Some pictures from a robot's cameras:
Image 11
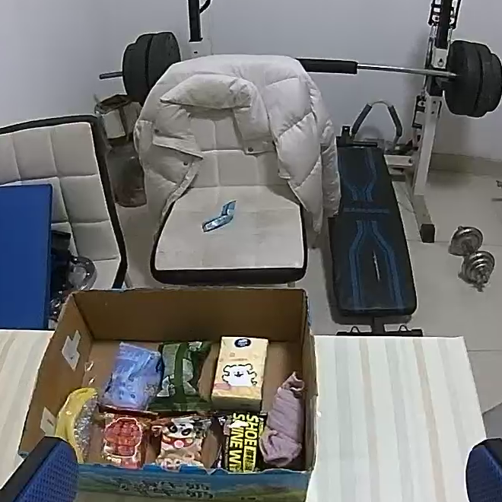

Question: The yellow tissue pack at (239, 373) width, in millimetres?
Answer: Around 60 millimetres, I'd say.

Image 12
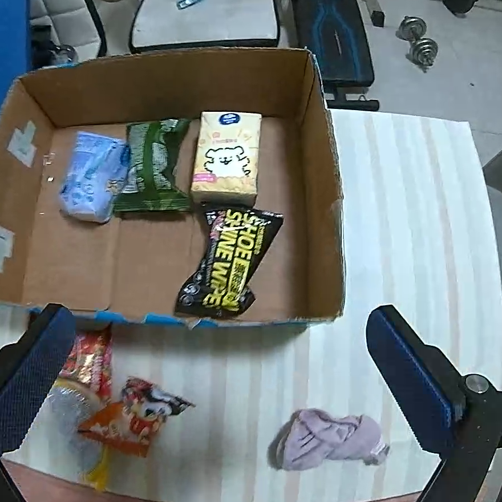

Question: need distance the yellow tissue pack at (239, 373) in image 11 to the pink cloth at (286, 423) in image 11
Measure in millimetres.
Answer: That's roughly 87 millimetres.

